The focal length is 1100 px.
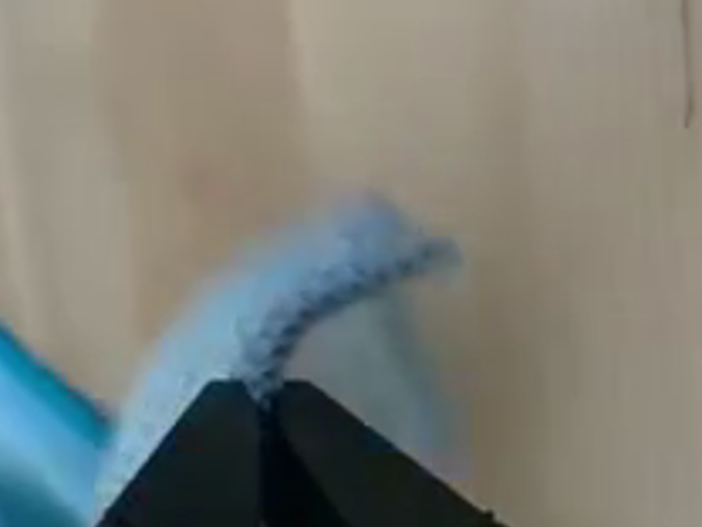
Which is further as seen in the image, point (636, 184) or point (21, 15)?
point (21, 15)

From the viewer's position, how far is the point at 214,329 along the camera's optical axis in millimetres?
256

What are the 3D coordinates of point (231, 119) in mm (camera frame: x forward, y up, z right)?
(242, 32, -27)

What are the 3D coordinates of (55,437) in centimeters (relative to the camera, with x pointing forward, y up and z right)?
(28.9, -4.7, -8.1)

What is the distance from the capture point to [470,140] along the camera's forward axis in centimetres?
22.1

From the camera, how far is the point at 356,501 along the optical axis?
8.0 centimetres

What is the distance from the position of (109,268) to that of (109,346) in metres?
0.022

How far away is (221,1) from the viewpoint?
234 millimetres

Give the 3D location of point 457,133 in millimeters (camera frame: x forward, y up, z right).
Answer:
(221, 25, 20)

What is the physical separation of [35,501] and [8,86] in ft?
0.377

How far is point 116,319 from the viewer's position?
0.275m

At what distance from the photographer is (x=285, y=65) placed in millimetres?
232

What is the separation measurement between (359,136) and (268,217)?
0.100 ft

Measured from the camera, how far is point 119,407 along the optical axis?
281 mm

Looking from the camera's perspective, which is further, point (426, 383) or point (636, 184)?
point (426, 383)

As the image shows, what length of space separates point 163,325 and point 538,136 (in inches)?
4.14

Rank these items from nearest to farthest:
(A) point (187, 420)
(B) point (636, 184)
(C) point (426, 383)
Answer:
(A) point (187, 420) < (B) point (636, 184) < (C) point (426, 383)

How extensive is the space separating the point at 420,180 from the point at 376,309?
30 mm

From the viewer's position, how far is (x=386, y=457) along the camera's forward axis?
0.088m

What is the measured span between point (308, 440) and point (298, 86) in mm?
151

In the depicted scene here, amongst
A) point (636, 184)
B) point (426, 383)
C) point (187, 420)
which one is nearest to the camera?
point (187, 420)

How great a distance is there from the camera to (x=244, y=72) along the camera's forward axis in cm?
23.7
